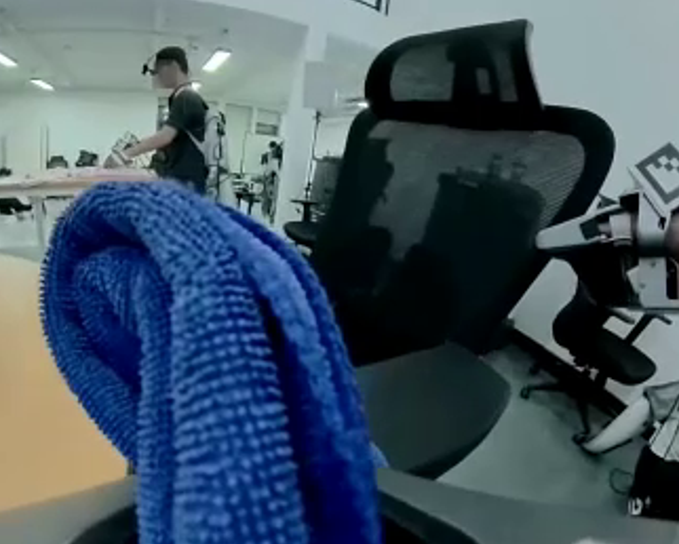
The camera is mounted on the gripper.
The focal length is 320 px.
Input: Report the depth value at the blue cloth near (x=218, y=410). I need it in centimetres.
Output: 5.5cm
Input: Find the distance between the spot at (x=9, y=100) and the camera. I need it in centimetres.
Output: 358.4cm
Input: Compare the depth of the spot at (x=460, y=325) and the spot at (x=180, y=91); which is closer to the camera?
Output: the spot at (x=460, y=325)
Input: How far off is the spot at (x=424, y=43) from whoever took this picture? I need it in centimetres.
Output: 53.1cm
Input: What depth does the camera see the spot at (x=496, y=359) at? I need it in centimetres.
Output: 204.8cm
Input: How far from the camera would you say the spot at (x=422, y=159) is? I need it in centimetres.
Output: 57.4cm
